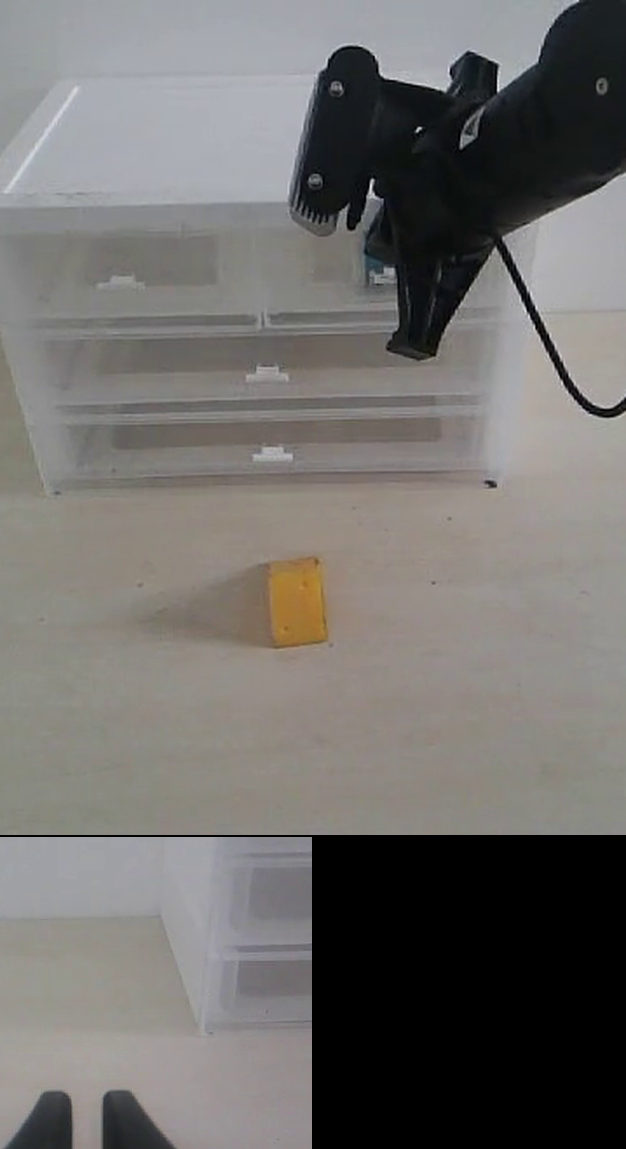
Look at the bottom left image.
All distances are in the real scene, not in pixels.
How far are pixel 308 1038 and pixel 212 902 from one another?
0.140m

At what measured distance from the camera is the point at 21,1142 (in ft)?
0.295

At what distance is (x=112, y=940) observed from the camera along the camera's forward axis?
2.063 ft

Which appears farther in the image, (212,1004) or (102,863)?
(102,863)

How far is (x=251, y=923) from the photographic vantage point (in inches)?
17.66

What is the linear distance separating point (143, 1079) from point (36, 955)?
0.224 m

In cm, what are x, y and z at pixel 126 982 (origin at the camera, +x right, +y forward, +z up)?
(-2.8, 54.9, 1.0)

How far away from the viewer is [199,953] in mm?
474

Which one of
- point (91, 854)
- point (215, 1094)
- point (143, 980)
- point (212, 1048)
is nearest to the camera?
point (215, 1094)

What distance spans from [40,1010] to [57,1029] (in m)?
0.034

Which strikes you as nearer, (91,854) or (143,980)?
(143,980)

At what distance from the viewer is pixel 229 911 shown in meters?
0.438

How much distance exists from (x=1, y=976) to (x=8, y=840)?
16.6cm

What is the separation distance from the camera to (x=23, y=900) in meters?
0.654

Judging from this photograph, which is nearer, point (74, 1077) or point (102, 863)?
point (74, 1077)

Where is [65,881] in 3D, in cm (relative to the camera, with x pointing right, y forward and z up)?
(-10.2, 64.9, 12.6)

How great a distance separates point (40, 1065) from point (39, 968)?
0.160 m

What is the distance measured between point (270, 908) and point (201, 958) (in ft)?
0.209

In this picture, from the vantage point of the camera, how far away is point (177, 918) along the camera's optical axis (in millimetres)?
571

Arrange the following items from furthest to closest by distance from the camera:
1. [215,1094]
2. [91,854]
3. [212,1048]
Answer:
[91,854], [212,1048], [215,1094]

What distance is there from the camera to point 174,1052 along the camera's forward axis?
45.6 centimetres

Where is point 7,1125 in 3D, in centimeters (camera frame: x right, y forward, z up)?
(-9.9, 37.4, -8.8)

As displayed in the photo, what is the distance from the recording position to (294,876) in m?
0.432
